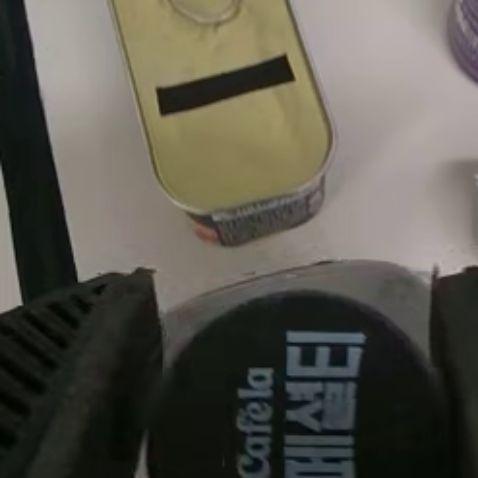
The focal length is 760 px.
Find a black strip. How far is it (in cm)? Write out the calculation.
Location: (268, 74)
Endpoints: (159, 103), (290, 68)
Size in the image = √((290 - 159)² + (103 - 68)²) = 136 px
Physical size ≈ 4.2 cm
Distance from the camera = focal length · physical size / size in the image = 760 · 4.2 / 136 = 23.5 cm
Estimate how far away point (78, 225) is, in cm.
27.3
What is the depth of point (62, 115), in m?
0.28
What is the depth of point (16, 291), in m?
0.27
